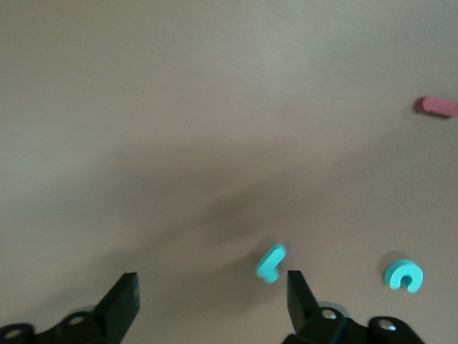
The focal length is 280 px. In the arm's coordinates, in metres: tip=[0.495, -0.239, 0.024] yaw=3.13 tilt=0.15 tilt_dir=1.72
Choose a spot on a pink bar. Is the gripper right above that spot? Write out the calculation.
Pink bar: pixel (433, 105)
Spot straight below the gripper: (215, 249)
Offset right in the picture ≈ 0.143 m
Offset up in the picture ≈ 0.099 m
Picture right, in the arm's axes = (cos(yaw), sin(yaw)) = (cos(3.13), sin(3.13)) = (-1.000, 0.012)
Picture up, in the arm's axes = (-sin(yaw), cos(yaw)) = (-0.012, -1.000)
Move = offset right · picture right + offset up · picture up = 0.143 · (-1.000, 0.012) + 0.099 · (-0.012, -1.000) = (-0.144, -0.097) m
Target = tip + move = (0.495, -0.239) + (-0.144, -0.097) = (0.351, -0.336) m
Distance to move = √((-0.144)² + (-0.097)²) = 0.174 m
Lined up (within 0.02 m)? 0.174 ≥ 0.02, so no
